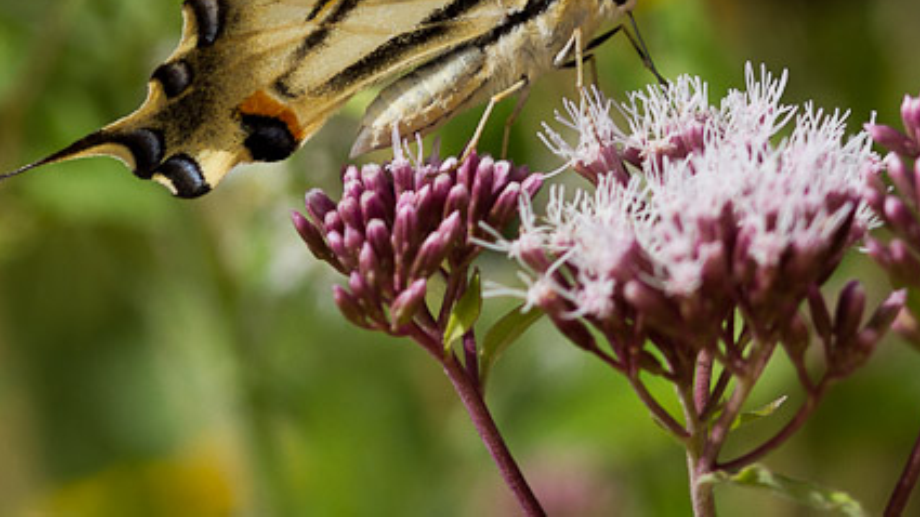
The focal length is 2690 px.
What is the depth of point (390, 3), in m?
0.235
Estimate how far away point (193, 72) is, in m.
0.224
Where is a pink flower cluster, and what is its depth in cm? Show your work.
Pixel: (408, 230)
Edges: (334, 267), (527, 169)
Size in the image = √((527 - 334)² + (267 - 169)²) = 216 px
Physical size ≈ 1.6 cm
Depth = focal length · physical size / size in the image = 2690 · 1.6 / 216 = 19.9 cm
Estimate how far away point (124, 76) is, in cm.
26.0
